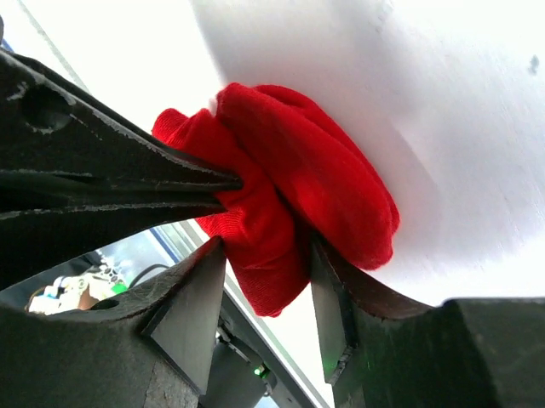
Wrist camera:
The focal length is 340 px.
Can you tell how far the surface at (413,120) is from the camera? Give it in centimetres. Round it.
~9 cm
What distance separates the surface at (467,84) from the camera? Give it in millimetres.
~76 mm
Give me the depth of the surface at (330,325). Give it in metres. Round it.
~0.10 m
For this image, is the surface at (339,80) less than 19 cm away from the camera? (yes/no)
yes
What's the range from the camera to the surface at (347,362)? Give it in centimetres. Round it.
~7 cm
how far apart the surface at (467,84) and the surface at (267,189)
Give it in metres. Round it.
~0.07 m
